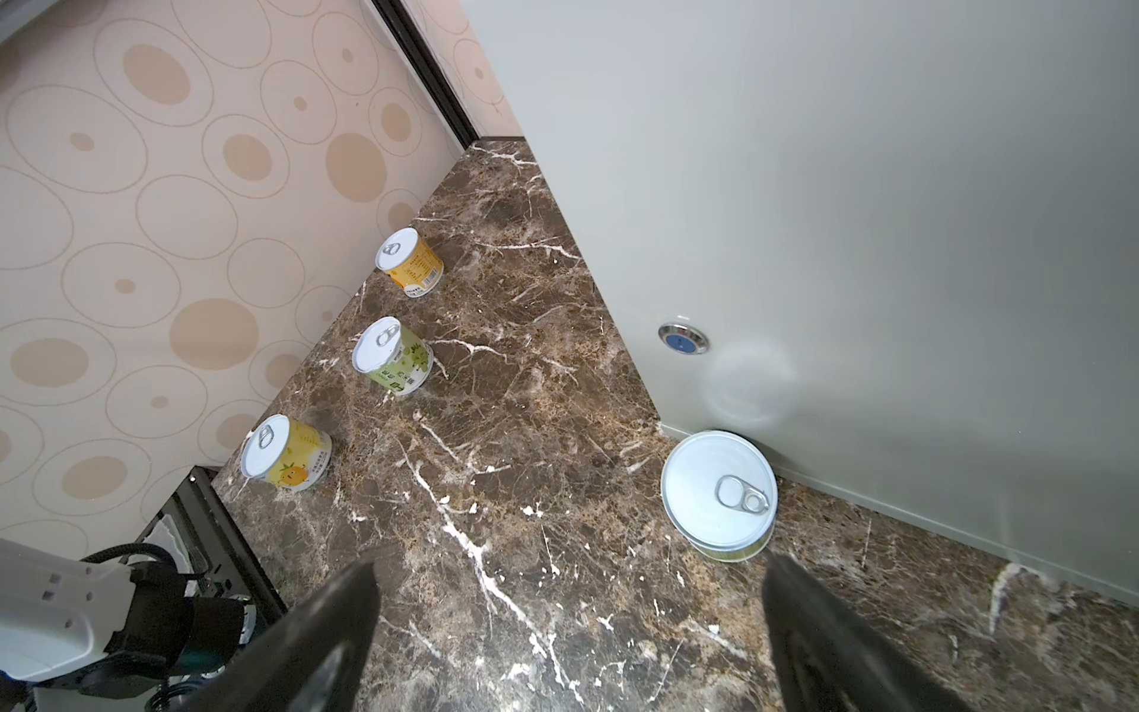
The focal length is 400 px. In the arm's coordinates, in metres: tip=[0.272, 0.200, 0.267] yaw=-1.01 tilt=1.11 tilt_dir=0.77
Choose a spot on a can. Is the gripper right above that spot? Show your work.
Can: pixel (718, 478)
Spot straight below the gripper: (698, 620)
Offset right in the picture ~ 0.035 m
Offset up in the picture ~ 0.076 m
Picture right, in the arm's axes = (cos(yaw), sin(yaw)) = (cos(-1.01), sin(-1.01)) = (0.532, -0.847)
Picture up, in the arm's axes = (-sin(yaw), cos(yaw)) = (0.847, 0.532)
Move = offset right * picture right + offset up * picture up = 0.035 * (0.532, -0.847) + 0.076 * (0.847, 0.532) = (0.083, 0.011) m
New position = tip + move = (0.272, 0.200) + (0.083, 0.011) = (0.355, 0.211) m
Distance to move = sqrt(0.083**2 + 0.011**2) = 0.084 m
Lined up (within 0.02 m)? 0.084 >= 0.02, so no
